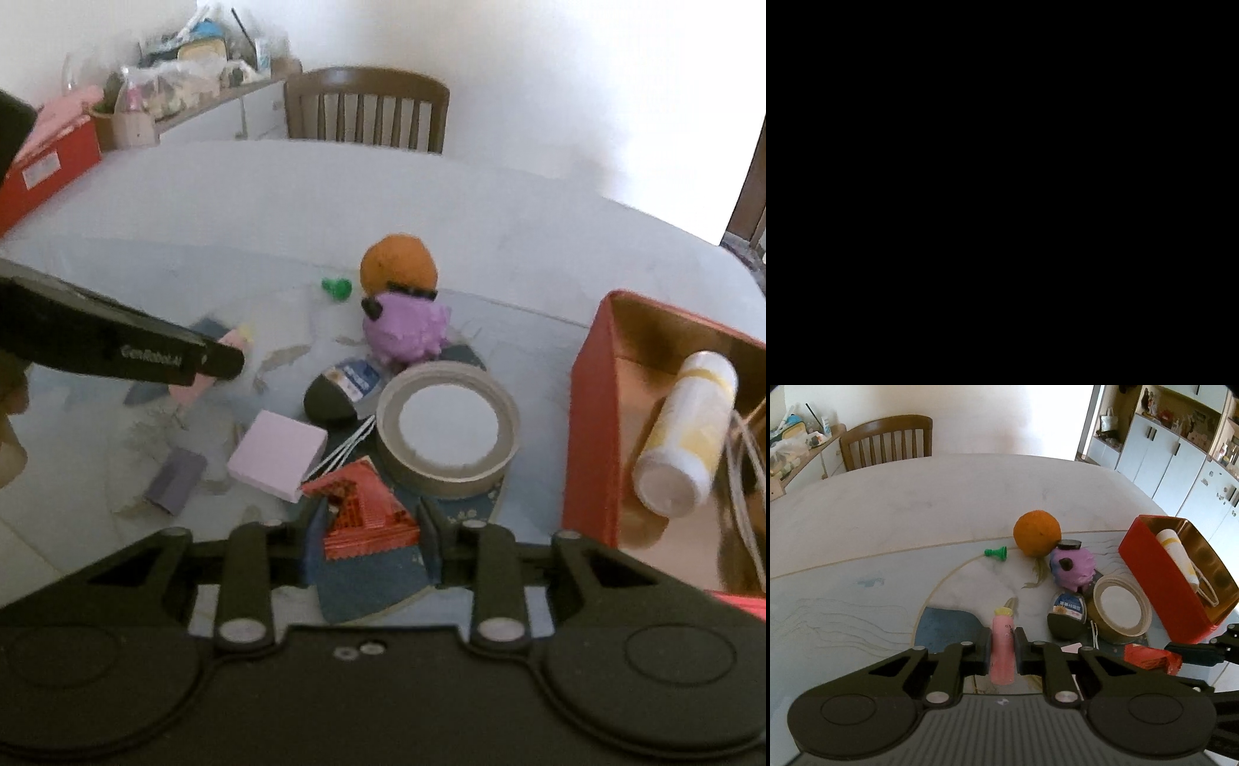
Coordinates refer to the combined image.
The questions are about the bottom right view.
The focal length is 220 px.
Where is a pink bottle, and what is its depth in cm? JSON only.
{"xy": [1003, 648], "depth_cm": 13.1}
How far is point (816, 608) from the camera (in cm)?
18.0
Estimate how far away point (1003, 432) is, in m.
0.940
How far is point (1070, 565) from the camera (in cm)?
19.8
